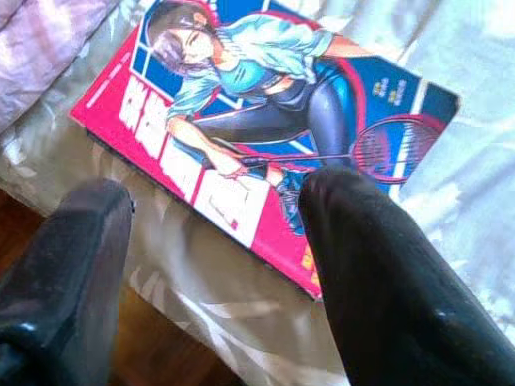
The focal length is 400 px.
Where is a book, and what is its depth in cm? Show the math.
Pixel: (229, 98)
Edges: (194, 209), (324, 30)
Span in pixels = sqrt((324 - 194)^2 + (209 - 30)^2) = 221 px
True span: about 14.1 cm
Depth = focal length * true span / span in pixels = 400 * 14.1 / 221 = 25.5 cm
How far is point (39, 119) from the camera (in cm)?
29.5
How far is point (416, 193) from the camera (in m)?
0.241
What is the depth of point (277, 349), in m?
0.254
